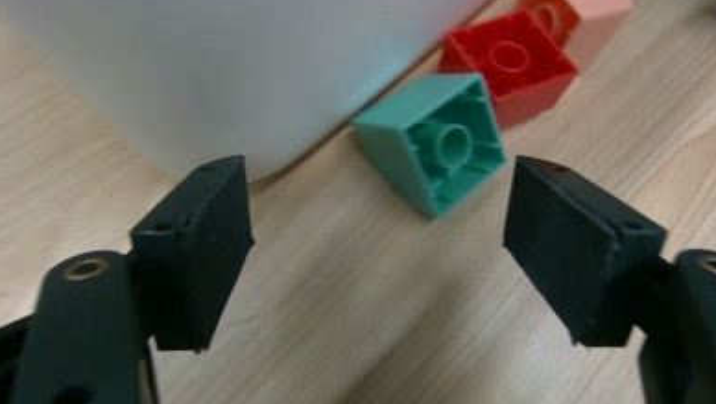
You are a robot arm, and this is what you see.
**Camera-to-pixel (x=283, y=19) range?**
79 mm

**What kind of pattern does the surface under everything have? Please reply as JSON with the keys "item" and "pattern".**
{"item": "surface", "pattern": "wood grain"}

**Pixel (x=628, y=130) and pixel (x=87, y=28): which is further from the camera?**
pixel (x=628, y=130)

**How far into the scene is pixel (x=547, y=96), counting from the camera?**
132 mm

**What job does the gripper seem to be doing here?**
Probably picking up toy bricks

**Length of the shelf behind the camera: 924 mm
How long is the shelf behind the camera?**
924 mm

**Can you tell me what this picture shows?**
A robot gripper's two black fingers are open above a wood-grain surface with a few colourful toy bricks lying beside a large white object.

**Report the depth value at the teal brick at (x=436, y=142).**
116 mm

